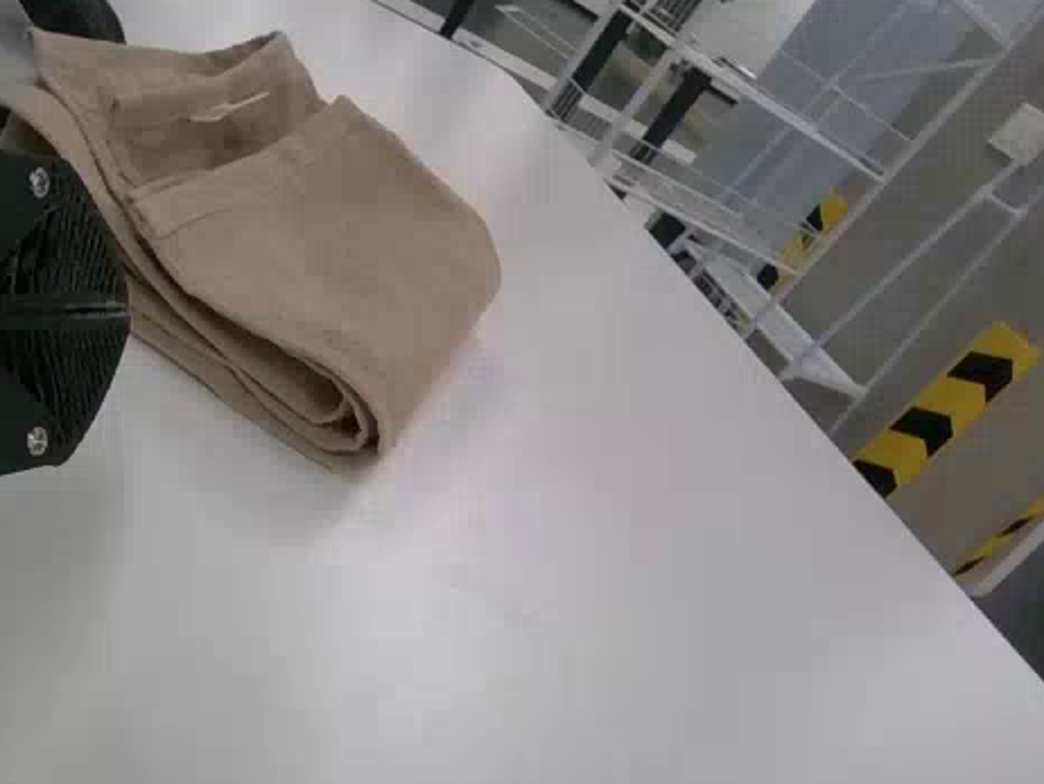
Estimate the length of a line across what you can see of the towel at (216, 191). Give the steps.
True size ≈ 20.9 cm
Edge pixels: (34, 31), (432, 380)
Size in pixels = √((432 - 34)² + (380 - 31)²) = 529 px
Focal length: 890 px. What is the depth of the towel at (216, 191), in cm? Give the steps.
Distance from the camera = focal length · true size / size in pixels = 890 · 20.9 / 529 = 35.2 cm
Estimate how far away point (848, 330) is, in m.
2.394
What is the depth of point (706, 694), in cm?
33.5
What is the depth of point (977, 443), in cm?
221.4
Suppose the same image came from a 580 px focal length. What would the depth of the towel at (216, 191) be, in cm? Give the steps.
Distance from the camera = focal length · true size / size in pixels = 580 · 20.9 / 529 = 22.9 cm
